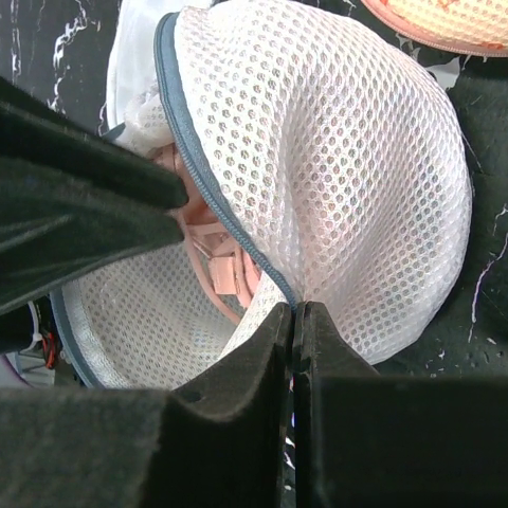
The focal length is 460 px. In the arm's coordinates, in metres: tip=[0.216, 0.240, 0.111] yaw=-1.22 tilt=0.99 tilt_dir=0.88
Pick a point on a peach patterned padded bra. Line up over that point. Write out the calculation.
Peach patterned padded bra: pixel (471, 26)
Spot straight below the gripper: (347, 299)
Offset right in the picture ≈ 0.039 m
Offset up in the picture ≈ 0.098 m
Picture right, in the arm's axes = (cos(yaw), sin(yaw)) = (cos(-1.22), sin(-1.22)) = (0.344, -0.939)
Picture up, in the arm's axes = (-sin(yaw), cos(yaw)) = (0.939, 0.344)
Move = offset right × picture right + offset up × picture up = 0.039 × (0.344, -0.939) + 0.098 × (0.939, 0.344) = (0.105, -0.003) m
New position = tip + move = (0.216, 0.240) + (0.105, -0.003) = (0.321, 0.237) m
Distance to move = √(0.105² + (-0.003)²) = 0.105 m
Lined up already (within 0.02 m)? 0.105 ≥ 0.02, so no
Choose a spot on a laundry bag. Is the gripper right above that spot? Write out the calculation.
Laundry bag: pixel (296, 119)
Spot straight below the gripper: (347, 299)
Offset right in the picture ≈ 0.003 m
Offset up in the picture ≈ 0.061 m
Picture right, in the arm's axes = (cos(yaw), sin(yaw)) = (cos(-1.22), sin(-1.22)) = (0.344, -0.939)
Picture up, in the arm's axes = (-sin(yaw), cos(yaw)) = (0.939, 0.344)
Move = offset right × picture right + offset up × picture up = 0.003 × (0.344, -0.939) + 0.061 × (0.939, 0.344) = (0.058, 0.018) m
New position = tip + move = (0.216, 0.240) + (0.058, 0.018) = (0.274, 0.258) m
Distance to move = √(0.058² + 0.018²) = 0.061 m
Lined up (within 0.02 m)? 0.061 ≥ 0.02, so no
